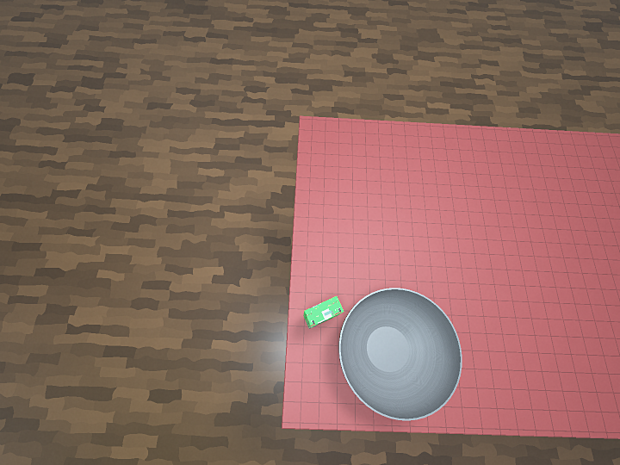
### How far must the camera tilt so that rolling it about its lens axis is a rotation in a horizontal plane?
about 19°

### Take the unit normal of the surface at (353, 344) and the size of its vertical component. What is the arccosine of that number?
about 34°

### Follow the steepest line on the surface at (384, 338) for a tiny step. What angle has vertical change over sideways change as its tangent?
about 0°

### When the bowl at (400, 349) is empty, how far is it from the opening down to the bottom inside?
about 88mm

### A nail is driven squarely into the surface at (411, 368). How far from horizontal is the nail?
about 63°

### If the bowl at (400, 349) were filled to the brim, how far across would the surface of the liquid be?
about 230mm

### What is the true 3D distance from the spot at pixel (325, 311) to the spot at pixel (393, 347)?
about 205mm

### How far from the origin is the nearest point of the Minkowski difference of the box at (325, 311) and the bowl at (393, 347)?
about 11mm

